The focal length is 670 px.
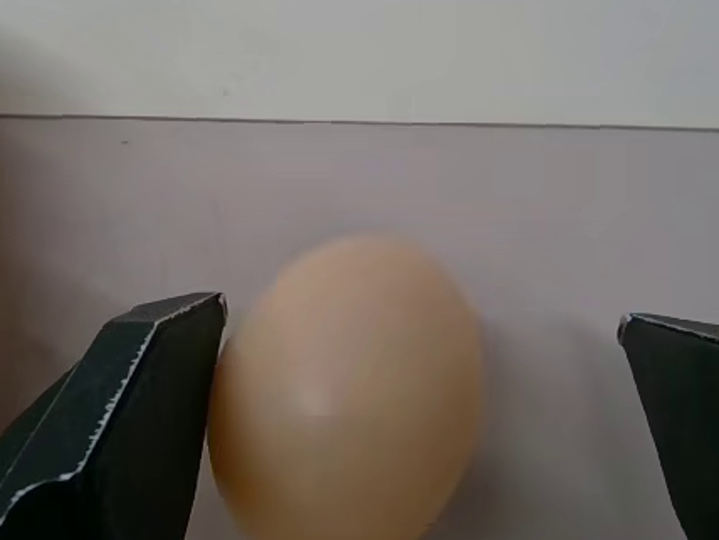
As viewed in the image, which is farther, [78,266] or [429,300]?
[78,266]

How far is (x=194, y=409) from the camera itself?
8.6 cm

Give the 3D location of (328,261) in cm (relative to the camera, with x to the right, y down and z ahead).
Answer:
(-0.4, -0.1, 9.5)

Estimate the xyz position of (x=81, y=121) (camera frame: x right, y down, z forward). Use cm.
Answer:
(-5.7, -3.0, 13.7)

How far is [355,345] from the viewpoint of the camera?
0.272 feet

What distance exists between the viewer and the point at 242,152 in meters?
0.137

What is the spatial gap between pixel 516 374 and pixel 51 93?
0.110 m

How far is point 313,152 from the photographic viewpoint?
0.138 m

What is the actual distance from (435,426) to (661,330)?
0.034m

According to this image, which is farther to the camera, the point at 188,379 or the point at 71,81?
the point at 71,81

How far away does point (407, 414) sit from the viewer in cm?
8.2

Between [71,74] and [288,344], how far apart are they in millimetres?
94

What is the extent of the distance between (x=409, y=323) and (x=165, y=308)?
32 millimetres

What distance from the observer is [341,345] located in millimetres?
83

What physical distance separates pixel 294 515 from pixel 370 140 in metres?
0.085

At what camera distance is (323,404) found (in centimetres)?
7.9

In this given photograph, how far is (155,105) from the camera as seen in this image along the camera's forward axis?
0.141m

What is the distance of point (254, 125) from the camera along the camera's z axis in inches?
5.54

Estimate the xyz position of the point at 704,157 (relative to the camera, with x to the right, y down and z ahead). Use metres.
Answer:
(0.079, -0.026, 0.149)

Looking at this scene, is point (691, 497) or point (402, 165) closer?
point (691, 497)

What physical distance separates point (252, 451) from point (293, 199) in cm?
6.3
